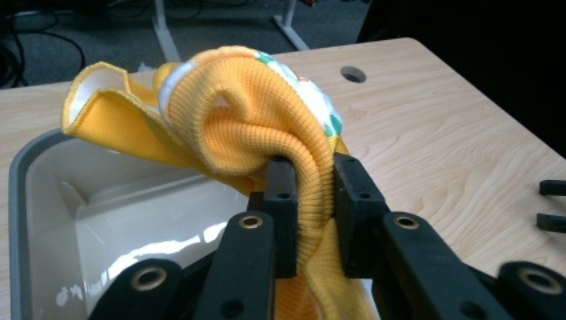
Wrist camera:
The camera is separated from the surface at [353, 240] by 8 cm.
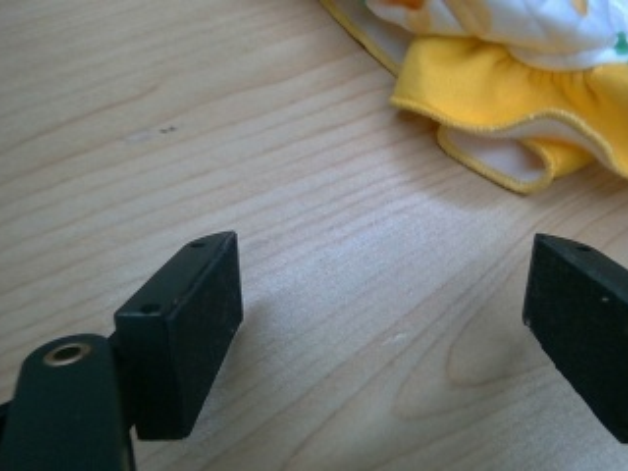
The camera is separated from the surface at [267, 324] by 11 cm.
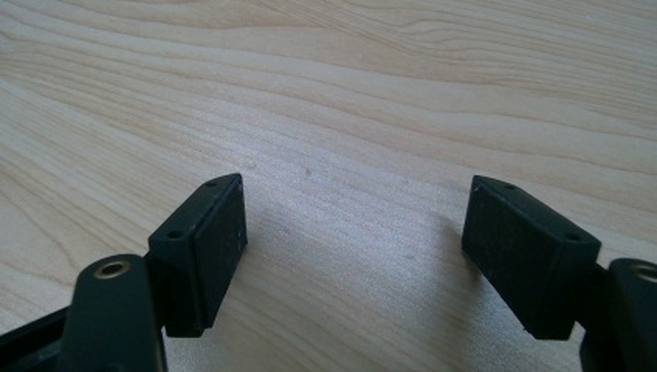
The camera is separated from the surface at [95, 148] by 12 cm.
